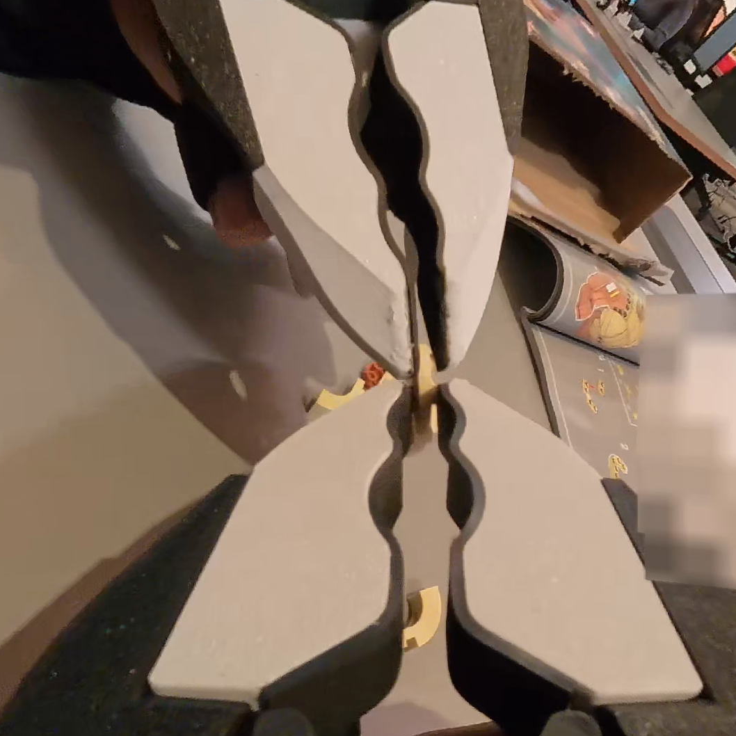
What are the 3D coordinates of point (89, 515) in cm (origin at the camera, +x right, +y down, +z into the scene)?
(-7.3, 4.1, 15.4)

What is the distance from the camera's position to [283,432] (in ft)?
0.659

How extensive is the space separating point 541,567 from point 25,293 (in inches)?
7.00

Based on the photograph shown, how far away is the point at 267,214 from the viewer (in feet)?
0.447

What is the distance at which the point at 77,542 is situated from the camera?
0.489 feet

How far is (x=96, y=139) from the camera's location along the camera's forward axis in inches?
9.73

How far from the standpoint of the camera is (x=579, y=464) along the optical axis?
3.73 inches

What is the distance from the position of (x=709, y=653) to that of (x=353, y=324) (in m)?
0.095

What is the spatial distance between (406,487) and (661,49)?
3.935 metres

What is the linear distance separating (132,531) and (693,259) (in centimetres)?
65.6

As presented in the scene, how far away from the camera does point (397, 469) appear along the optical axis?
9.8 centimetres

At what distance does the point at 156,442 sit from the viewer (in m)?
0.177

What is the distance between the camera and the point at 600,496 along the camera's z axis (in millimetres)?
87

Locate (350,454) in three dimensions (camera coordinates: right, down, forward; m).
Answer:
(-0.003, 0.016, 0.100)

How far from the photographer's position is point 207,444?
0.184m

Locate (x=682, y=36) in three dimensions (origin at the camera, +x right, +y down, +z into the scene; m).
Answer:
(1.818, -1.867, 3.260)
